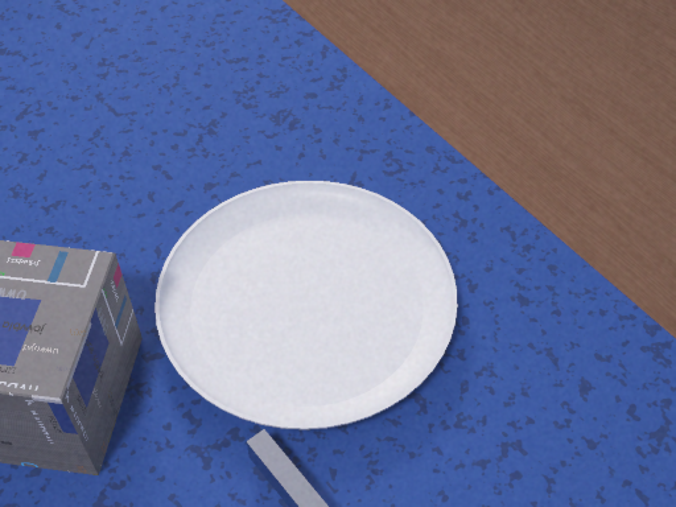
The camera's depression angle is 52°.
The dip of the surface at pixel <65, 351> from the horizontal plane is 0°.
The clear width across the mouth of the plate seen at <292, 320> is 16.4 cm.
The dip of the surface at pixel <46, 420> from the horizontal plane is 90°.
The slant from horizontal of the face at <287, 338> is 0°.
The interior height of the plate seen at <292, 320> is 1.1 cm.
